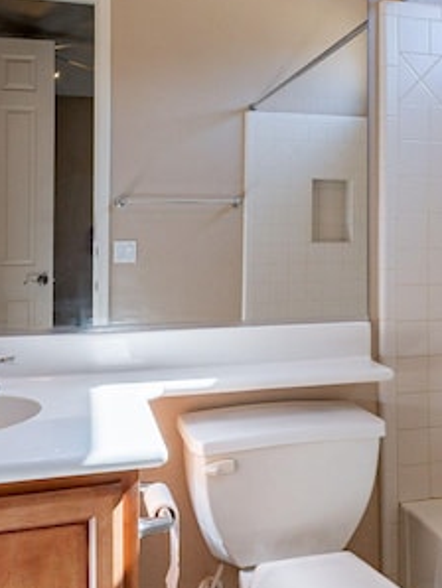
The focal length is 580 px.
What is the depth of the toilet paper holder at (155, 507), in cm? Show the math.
Edge pixels: (157, 481), (157, 533)
True size: about 10.6 cm
Size in pixels = 533 - 481 = 52 px
Distance = focal length * true size / size in pixels = 580 * 10.6 / 52 = 118.2 cm
